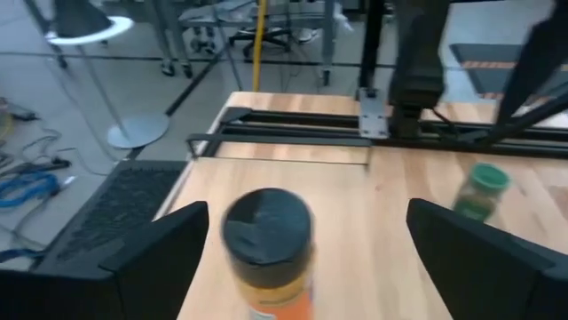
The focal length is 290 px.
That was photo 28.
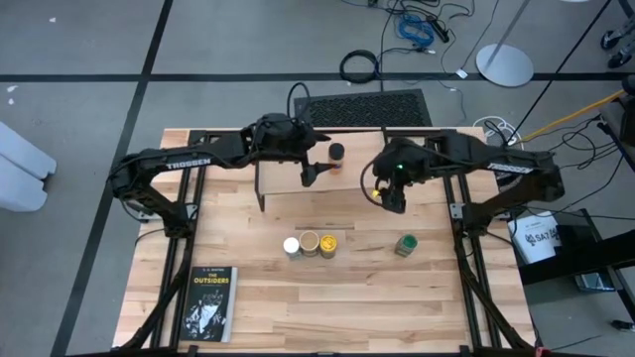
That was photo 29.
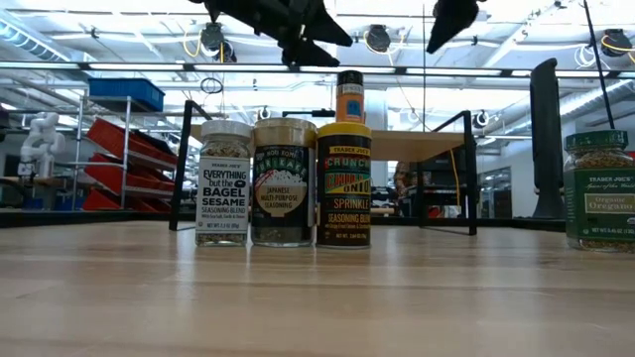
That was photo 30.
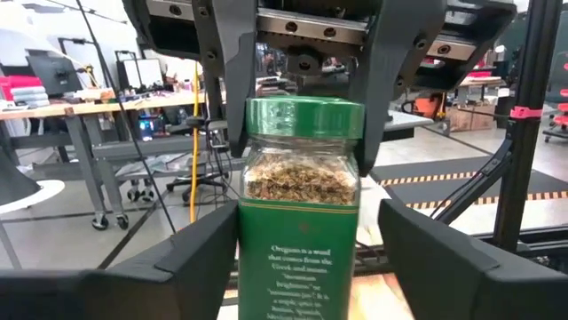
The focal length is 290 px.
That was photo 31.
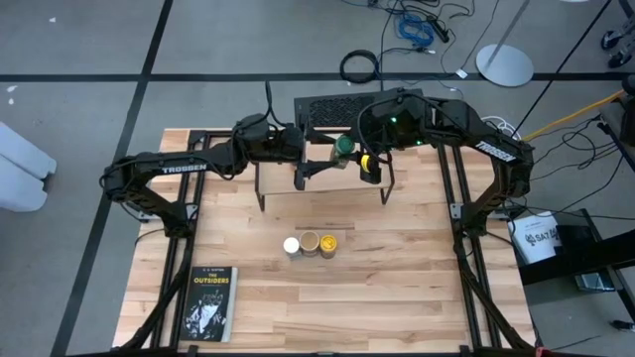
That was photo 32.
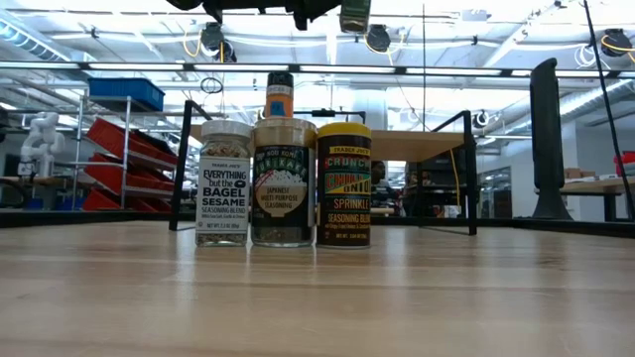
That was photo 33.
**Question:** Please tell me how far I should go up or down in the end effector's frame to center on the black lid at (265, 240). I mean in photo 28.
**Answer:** 0.022 m down relative to the gripper axis.

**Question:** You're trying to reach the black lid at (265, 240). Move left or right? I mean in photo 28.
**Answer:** Left.

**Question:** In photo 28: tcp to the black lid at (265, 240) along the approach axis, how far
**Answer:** Estimated 0.014 m.

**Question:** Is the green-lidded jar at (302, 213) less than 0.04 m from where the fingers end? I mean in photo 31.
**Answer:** yes

